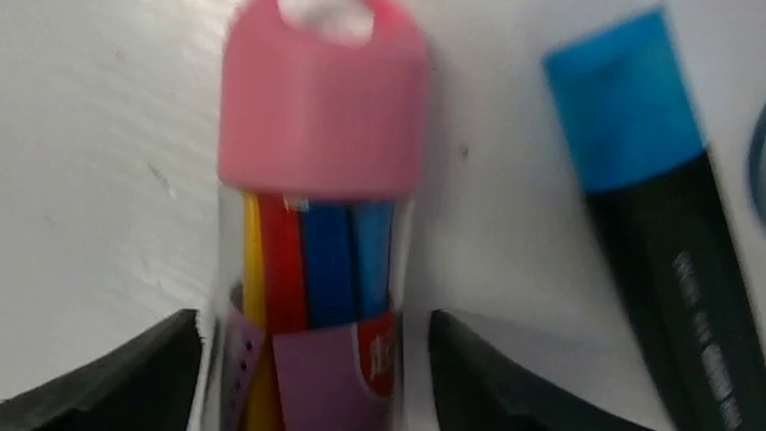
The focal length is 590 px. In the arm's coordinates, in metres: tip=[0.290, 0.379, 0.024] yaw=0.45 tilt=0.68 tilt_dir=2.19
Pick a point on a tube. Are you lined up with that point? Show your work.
Tube: at (314, 269)
Spot straight below the gripper: (312, 325)
Error right in the image ~ 0.007 m
Error up in the image ~ 0.023 m
Image right, in the arm's axes = (cos(yaw), sin(yaw)) = (cos(0.45), sin(0.45)) = (0.900, 0.435)
Image up, in the arm's axes = (-sin(yaw), cos(yaw)) = (-0.435, 0.900)
Move = error right * image right + error up * image up = 0.007 * (0.900, 0.435) + 0.023 * (-0.435, 0.900) = (-0.004, 0.024) m
New position = tip + move = (0.290, 0.379) + (-0.004, 0.024) = (0.286, 0.403) m
Distance to move = sqrt((-0.004)**2 + 0.024**2) = 0.024 m
Lined up (within 0.02 m)? 0.024 >= 0.02, so no
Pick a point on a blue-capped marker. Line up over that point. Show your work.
Blue-capped marker: at (660, 224)
Spot straight below the gripper: (312, 325)
Error right in the image ~ 0.078 m
Error up in the image ~ 0.029 m
Image right, in the arm's axes = (cos(yaw), sin(yaw)) = (cos(0.45), sin(0.45)) = (0.900, 0.435)
Image up, in the arm's axes = (-sin(yaw), cos(yaw)) = (-0.435, 0.900)
Move = error right * image right + error up * image up = 0.078 * (0.900, 0.435) + 0.029 * (-0.435, 0.900) = (0.058, 0.060) m
New position = tip + move = (0.290, 0.379) + (0.058, 0.060) = (0.348, 0.439) m
Distance to move = sqrt(0.058**2 + 0.060**2) = 0.083 m
Lined up before the move (within 0.02 m)? 0.083 >= 0.02, so no
